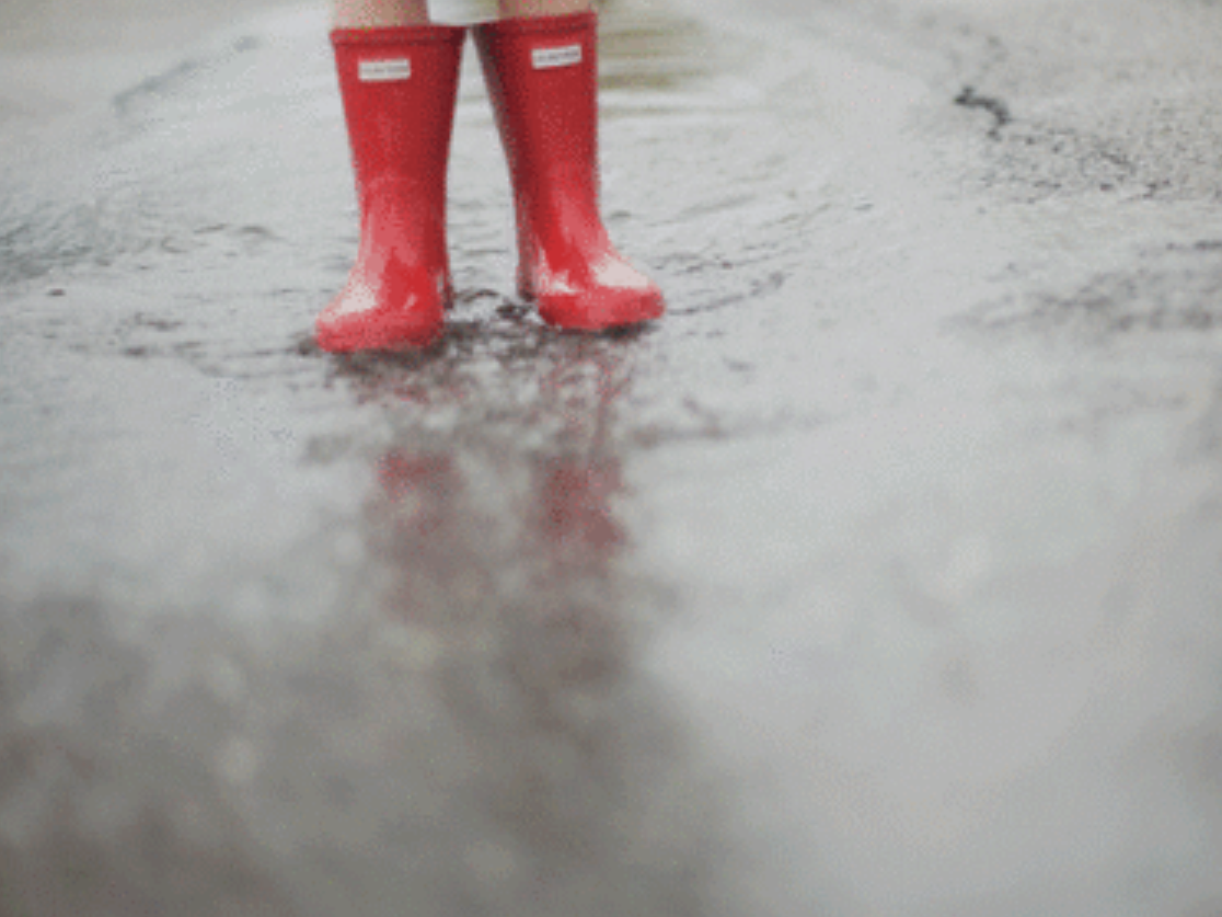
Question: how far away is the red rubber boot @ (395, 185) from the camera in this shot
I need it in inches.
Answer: 61 inches.

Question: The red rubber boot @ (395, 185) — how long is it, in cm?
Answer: 25 centimetres.

